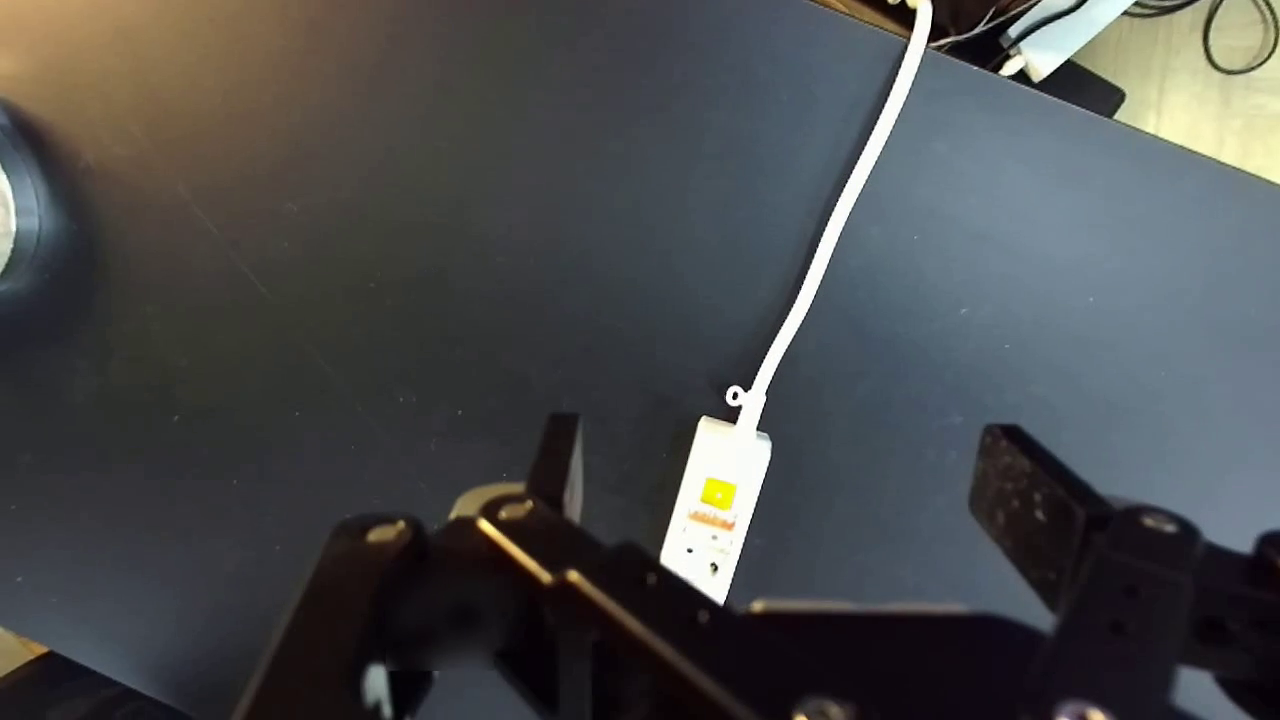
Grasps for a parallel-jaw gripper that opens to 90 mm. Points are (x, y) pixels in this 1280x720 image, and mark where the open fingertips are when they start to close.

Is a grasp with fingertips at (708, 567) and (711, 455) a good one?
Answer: No

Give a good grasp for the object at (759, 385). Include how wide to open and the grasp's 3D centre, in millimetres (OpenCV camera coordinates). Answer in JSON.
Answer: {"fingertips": [[673, 457], [773, 485]], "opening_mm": 71, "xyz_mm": [55, 74, 506]}

